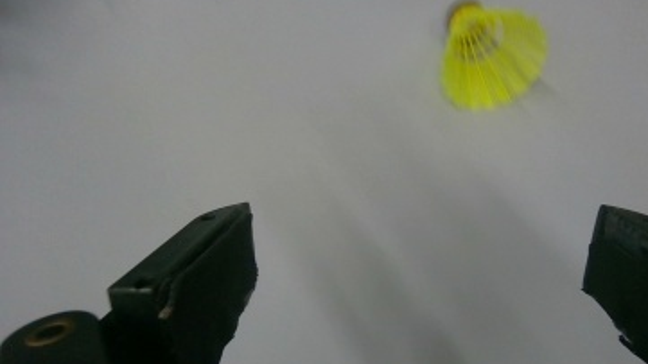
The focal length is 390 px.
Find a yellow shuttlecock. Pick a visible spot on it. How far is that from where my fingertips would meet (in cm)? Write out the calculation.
Where the fingertips would meet: at (410, 225), depth ~ 11.2 cm
Yellow shuttlecock: at (496, 54), depth ~ 25.2 cm
Ahead = object depth - fingertip depth = 25.2 - 11.2 = 14.0 cm
Right of the fingertips ~ 6.6 cm
Down from the fingertips ~ -10.2 cm
Distance = sqrt(ahead**2 + right**2 + down**2) = sqrt(14.0**2 + 6.6**2 + (-10.2)**2) = 18.5 cm
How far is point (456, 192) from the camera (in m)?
0.231
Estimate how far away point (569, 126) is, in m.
0.250
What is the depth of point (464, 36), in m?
0.253
